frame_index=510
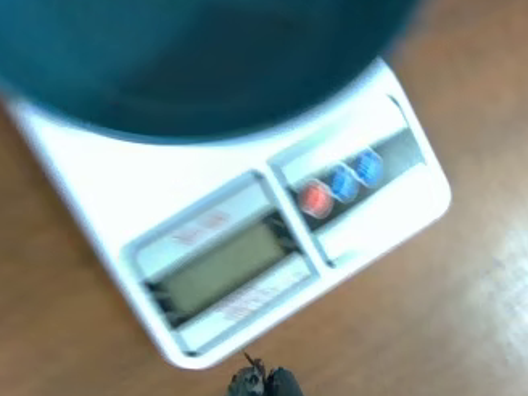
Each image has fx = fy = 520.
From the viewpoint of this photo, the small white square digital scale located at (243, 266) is 229 mm away.
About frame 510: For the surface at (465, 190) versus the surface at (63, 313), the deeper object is the surface at (465, 190).
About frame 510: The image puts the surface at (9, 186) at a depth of 232 mm.
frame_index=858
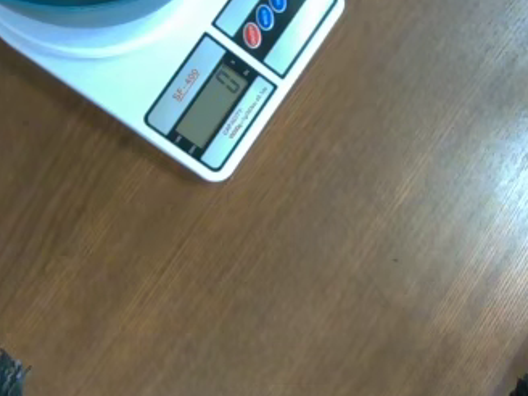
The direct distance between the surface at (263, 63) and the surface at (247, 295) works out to 148 mm.
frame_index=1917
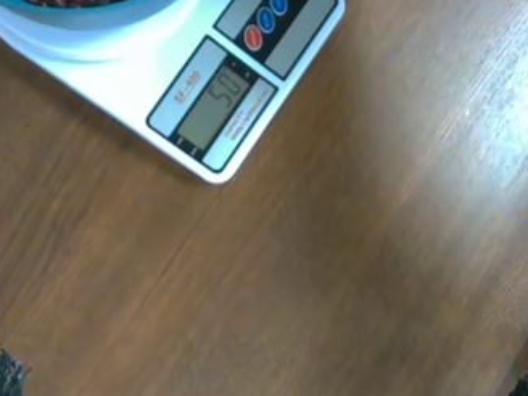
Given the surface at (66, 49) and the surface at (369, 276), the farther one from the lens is the surface at (369, 276).
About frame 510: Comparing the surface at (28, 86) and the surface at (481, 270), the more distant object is the surface at (481, 270).
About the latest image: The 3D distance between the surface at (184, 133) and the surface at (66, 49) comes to 81 mm.
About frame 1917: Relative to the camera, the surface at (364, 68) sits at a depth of 359 mm.
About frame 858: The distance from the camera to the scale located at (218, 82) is 326 mm.
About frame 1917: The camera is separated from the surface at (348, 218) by 350 mm.
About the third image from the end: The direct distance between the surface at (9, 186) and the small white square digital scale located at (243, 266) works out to 109 mm.
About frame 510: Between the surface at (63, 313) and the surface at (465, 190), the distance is 206 mm.
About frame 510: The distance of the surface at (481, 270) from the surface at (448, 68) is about 107 mm.
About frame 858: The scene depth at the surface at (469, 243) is 358 mm.
